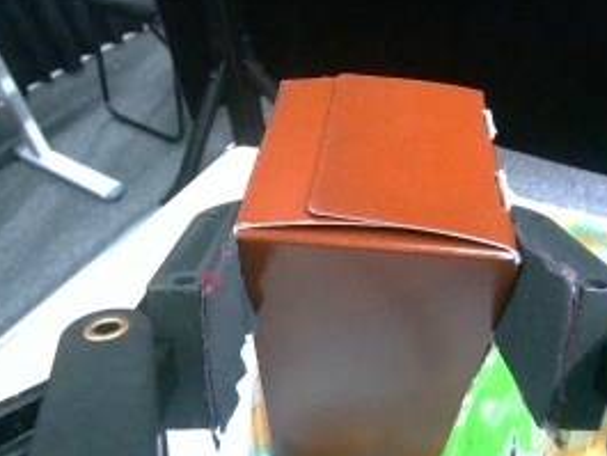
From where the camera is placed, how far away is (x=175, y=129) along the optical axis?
1718 millimetres

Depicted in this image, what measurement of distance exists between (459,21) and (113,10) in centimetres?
98.8

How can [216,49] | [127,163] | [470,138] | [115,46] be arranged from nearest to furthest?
[470,138] < [216,49] < [127,163] < [115,46]

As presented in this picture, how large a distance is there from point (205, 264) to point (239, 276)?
0.039 ft

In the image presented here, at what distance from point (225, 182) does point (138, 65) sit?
1.845 m

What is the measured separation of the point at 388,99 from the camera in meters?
0.118

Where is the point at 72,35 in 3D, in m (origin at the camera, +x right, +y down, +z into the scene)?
(-0.954, -0.795, 2.071)

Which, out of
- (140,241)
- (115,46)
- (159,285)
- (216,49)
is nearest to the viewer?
(159,285)

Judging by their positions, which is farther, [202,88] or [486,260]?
[202,88]

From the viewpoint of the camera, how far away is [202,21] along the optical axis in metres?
1.328

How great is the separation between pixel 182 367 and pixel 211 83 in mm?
1426

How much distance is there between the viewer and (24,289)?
4.175 feet

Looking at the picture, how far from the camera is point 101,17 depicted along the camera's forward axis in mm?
2170

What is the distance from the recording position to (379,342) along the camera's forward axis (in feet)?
0.326

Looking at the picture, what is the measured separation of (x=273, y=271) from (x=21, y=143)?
6.401 ft

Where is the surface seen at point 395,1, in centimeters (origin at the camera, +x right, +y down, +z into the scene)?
(22.2, -54.9, 119.0)

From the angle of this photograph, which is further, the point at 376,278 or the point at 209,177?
the point at 209,177

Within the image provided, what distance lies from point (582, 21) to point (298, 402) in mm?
1120

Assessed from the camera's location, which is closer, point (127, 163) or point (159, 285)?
point (159, 285)

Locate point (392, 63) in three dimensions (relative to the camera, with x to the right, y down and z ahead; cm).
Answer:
(23.6, -43.4, 129.8)

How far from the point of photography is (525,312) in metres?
0.084

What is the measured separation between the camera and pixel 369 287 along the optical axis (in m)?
0.089

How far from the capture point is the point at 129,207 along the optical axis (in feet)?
4.789
